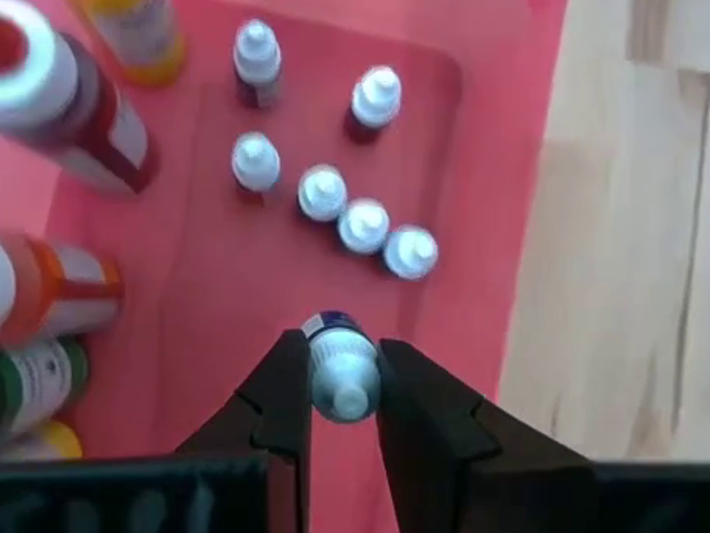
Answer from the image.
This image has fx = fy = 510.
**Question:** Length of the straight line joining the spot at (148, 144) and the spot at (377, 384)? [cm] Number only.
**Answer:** 14.9

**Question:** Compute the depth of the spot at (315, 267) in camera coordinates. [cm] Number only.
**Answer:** 21.8

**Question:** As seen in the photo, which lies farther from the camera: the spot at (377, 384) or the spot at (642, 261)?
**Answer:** spot at (642, 261)

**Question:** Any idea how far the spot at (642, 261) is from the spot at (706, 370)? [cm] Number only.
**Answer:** 5.7

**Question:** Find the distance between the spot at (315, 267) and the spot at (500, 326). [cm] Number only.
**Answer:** 8.6

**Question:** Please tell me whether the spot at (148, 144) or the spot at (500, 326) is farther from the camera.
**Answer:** spot at (500, 326)

